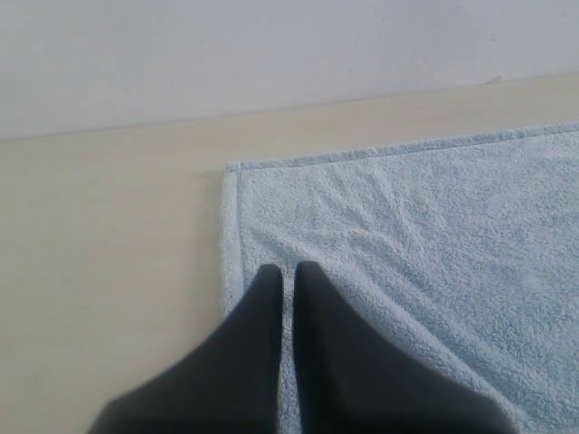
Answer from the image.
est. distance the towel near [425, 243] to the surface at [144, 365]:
240 millimeters
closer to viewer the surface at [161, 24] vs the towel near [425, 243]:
The towel near [425, 243]
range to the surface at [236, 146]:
568 millimeters
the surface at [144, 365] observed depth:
311 millimeters
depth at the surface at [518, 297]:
328 millimeters
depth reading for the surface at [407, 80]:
625 millimeters
